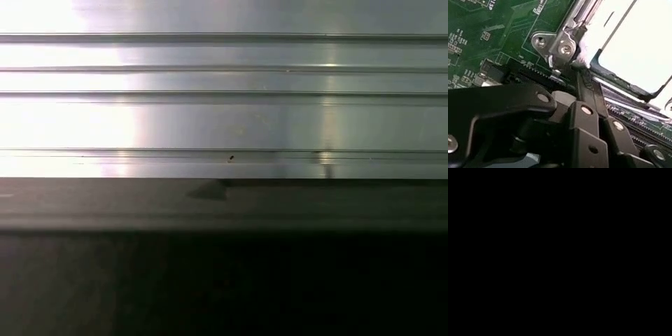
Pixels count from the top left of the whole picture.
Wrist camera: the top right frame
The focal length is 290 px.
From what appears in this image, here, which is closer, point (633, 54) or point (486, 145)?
point (486, 145)

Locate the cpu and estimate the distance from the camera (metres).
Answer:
(658, 37), 0.143 metres

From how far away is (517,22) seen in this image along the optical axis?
0.149m

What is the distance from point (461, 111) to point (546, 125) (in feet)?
0.114

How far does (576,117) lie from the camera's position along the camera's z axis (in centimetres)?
11.0

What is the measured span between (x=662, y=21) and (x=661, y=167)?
7.0cm

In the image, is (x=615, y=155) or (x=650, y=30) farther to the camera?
(x=650, y=30)

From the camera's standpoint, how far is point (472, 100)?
3.71 inches

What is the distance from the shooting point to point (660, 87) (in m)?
0.157

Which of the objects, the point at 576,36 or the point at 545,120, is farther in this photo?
the point at 576,36

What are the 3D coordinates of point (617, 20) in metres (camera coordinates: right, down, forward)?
(0.027, -0.030, 0.140)

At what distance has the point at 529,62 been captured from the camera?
0.520 feet

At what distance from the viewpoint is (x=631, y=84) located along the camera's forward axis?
0.156 meters

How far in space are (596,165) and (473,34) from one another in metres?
0.099

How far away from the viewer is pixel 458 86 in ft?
0.542

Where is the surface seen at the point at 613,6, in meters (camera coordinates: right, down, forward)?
(0.025, -0.036, 0.138)

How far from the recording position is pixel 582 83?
0.474ft
